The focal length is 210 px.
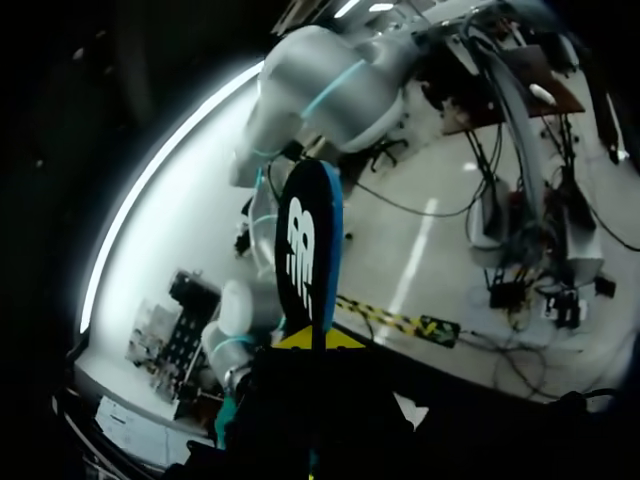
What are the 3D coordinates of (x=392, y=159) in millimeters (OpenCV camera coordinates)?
(911, -1122, 2470)

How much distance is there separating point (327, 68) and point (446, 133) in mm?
891

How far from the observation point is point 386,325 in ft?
4.47

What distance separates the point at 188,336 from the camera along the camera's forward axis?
2.12 meters

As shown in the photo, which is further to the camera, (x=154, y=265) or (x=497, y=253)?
(x=154, y=265)

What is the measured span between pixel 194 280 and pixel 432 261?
2.50 meters

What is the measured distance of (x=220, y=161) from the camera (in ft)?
8.72

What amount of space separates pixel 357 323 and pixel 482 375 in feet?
3.40

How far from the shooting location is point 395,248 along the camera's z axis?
5.659 ft

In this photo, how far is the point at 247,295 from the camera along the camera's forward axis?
318 mm

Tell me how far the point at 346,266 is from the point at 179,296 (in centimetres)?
202.2

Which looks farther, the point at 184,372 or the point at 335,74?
the point at 184,372

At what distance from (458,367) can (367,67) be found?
126.0 cm

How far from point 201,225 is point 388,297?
249.7 centimetres

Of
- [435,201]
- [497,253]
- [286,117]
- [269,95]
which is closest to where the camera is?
[269,95]

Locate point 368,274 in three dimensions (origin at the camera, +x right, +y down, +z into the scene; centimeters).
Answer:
(40.4, 24.8, 180.2)

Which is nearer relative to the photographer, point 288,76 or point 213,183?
point 288,76

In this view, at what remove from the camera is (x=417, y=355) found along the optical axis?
1054 mm

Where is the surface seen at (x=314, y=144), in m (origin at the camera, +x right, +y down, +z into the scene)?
(-0.125, -1.670, 3.192)

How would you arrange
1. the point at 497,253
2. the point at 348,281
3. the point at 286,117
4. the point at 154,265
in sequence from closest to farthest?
1. the point at 286,117
2. the point at 497,253
3. the point at 348,281
4. the point at 154,265

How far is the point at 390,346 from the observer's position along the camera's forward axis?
123.8 centimetres

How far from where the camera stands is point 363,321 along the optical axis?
153.2 centimetres

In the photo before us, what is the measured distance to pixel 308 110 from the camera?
0.22m
